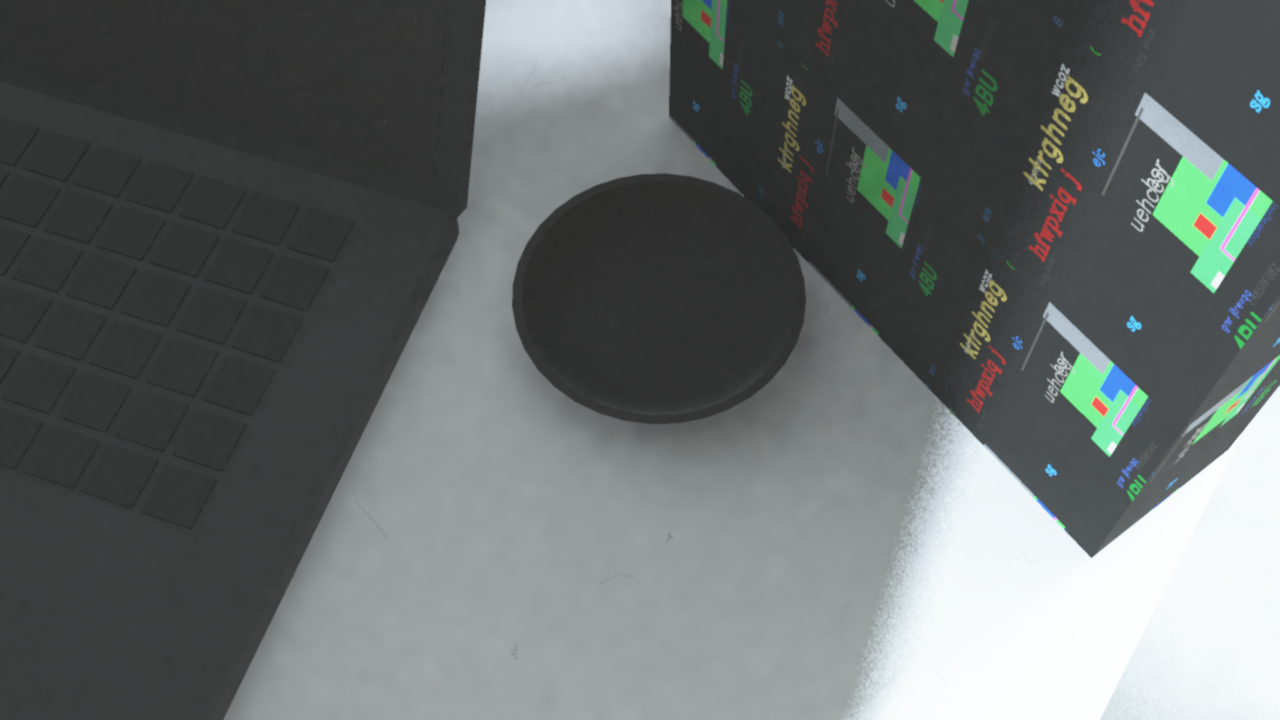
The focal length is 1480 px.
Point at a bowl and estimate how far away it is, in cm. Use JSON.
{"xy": [658, 298], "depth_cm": 46.4}
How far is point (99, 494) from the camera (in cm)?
42.3
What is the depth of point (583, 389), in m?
0.437
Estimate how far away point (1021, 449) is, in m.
0.424
